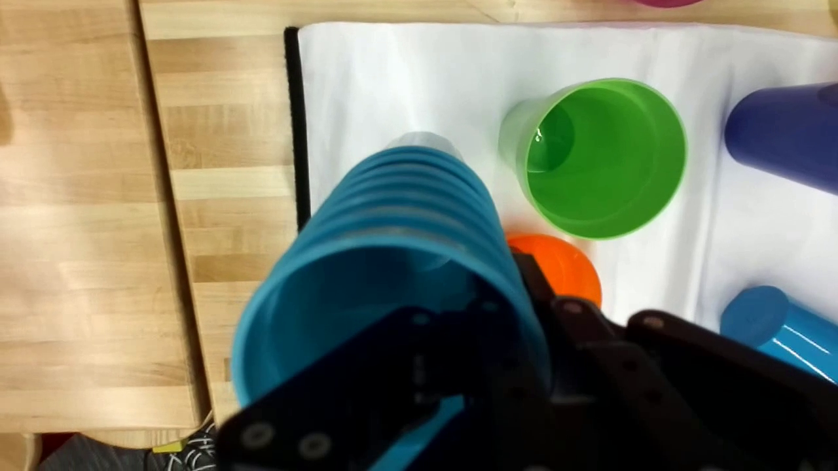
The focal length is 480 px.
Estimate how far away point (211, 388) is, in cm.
47.4
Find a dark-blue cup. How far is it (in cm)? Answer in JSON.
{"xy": [782, 138], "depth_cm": 33.9}
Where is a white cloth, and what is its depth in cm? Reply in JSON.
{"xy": [406, 72], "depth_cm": 39.2}
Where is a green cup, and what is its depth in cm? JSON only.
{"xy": [605, 164], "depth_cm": 34.4}
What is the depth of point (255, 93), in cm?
40.0
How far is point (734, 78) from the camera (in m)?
0.393
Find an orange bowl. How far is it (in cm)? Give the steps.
Position in the image: (566, 268)
Opposite edges: (532, 233), (600, 305)
Size in pixels = sqrt((600 - 532)^2 + (305 - 233)^2) = 99 px
True size: about 8.6 cm
Depth = focal length * true size / size in pixels = 480 * 8.6 / 99 = 41.7 cm
